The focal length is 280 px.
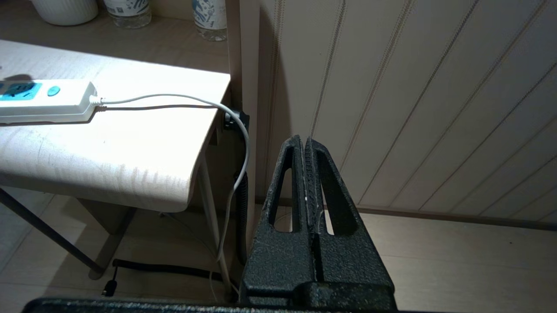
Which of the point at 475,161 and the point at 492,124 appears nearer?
the point at 492,124

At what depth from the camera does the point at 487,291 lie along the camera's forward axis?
1015 millimetres

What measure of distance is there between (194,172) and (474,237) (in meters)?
1.241

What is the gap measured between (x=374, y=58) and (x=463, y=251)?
90.2 centimetres

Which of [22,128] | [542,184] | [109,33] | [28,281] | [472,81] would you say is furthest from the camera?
[542,184]

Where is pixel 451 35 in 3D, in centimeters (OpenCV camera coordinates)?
(35.6, -25.5, 58.8)

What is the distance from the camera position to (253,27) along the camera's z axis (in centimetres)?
47.2

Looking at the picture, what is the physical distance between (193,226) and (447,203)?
98.6 centimetres

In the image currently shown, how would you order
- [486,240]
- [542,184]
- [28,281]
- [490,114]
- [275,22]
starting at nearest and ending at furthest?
[275,22] < [490,114] < [28,281] < [542,184] < [486,240]

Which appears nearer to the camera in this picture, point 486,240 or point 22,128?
point 22,128

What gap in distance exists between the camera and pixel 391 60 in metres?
0.638

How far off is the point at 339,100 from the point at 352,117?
7.1 cm

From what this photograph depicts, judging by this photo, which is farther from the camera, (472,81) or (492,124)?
(492,124)

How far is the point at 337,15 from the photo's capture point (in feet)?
1.854

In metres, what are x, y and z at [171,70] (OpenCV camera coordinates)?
(-0.164, -0.129, 0.420)

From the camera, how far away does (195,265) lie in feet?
3.171

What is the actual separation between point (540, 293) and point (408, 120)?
88.8 centimetres

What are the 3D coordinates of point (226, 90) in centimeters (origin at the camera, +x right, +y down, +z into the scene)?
(-7.7, -9.5, 40.4)

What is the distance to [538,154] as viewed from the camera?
34.10 inches

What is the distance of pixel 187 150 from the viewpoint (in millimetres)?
325

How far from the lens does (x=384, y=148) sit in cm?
87.0

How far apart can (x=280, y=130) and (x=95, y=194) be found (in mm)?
560

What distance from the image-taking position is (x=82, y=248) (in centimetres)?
96.1
